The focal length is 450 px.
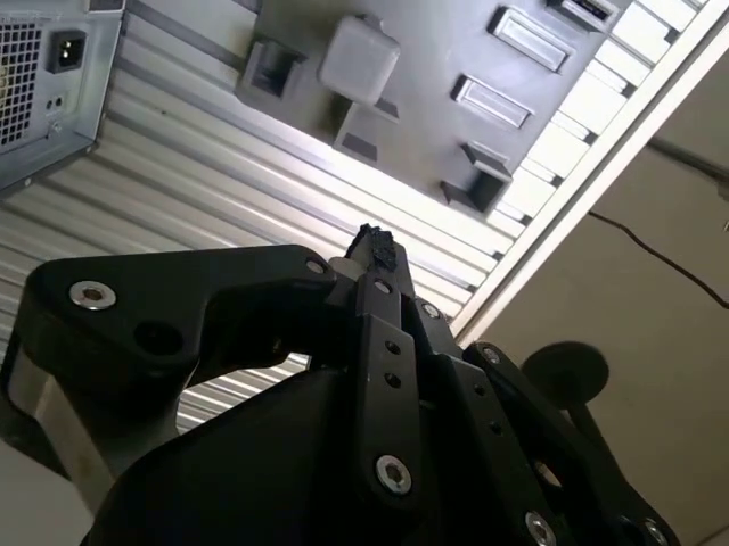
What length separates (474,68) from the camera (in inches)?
12.24

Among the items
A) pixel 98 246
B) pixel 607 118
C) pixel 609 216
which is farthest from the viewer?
pixel 609 216

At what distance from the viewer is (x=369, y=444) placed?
65 millimetres

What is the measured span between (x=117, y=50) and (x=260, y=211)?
15.0 centimetres

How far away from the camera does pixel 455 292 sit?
1.384 ft

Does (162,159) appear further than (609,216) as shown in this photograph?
No

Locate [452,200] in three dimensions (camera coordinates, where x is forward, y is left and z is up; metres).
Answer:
(0.326, -0.065, 0.052)

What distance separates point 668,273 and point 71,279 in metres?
1.637

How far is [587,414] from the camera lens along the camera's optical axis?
1.449 meters

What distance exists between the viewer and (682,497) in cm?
200.6

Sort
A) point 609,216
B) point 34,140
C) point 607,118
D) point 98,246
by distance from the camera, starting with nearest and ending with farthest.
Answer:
1. point 34,140
2. point 607,118
3. point 98,246
4. point 609,216

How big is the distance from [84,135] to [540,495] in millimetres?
379

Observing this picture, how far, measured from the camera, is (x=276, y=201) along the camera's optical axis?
0.373m

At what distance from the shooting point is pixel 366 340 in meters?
0.089

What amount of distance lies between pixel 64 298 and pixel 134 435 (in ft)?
0.074

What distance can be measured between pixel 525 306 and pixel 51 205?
133.0cm

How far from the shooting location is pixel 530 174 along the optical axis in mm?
360

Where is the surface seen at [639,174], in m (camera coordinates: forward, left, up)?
(1.202, -0.744, 0.263)

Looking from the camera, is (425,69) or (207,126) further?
(207,126)

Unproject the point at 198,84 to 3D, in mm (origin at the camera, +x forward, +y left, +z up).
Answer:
(325, 119, 136)

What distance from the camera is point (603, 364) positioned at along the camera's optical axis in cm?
154.5

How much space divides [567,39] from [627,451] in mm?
2003

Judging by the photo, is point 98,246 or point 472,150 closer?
point 472,150
